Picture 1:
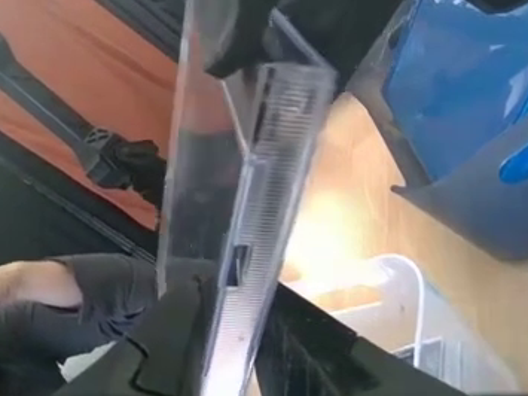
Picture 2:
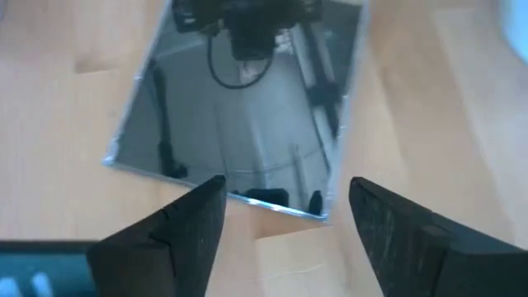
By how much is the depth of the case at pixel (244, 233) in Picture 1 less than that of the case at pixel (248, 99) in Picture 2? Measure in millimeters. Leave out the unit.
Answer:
88
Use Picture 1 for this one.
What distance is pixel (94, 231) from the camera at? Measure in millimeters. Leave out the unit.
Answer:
1825
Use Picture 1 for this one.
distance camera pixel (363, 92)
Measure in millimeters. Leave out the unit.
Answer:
386
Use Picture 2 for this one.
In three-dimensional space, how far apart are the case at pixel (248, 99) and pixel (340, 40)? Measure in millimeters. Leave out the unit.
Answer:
71
